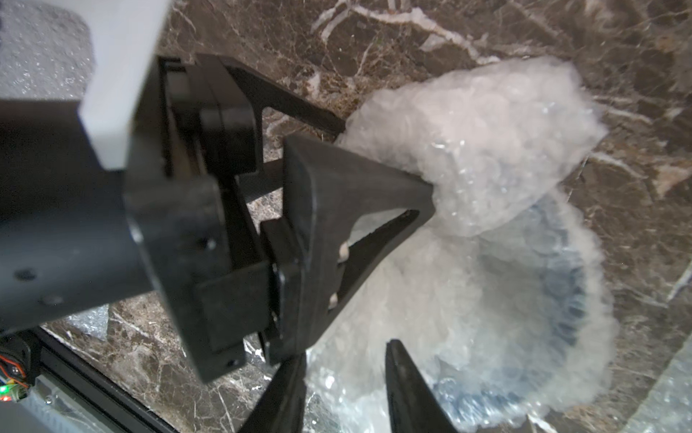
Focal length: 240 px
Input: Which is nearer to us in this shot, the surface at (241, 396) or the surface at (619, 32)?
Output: The surface at (619, 32).
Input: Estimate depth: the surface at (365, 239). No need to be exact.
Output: 10 cm.
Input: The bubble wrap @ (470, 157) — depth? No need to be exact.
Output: 9 cm.
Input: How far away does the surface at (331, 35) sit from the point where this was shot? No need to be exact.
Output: 15 cm.
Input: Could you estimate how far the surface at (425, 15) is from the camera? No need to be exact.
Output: 14 cm.
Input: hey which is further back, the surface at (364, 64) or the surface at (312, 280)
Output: The surface at (364, 64).
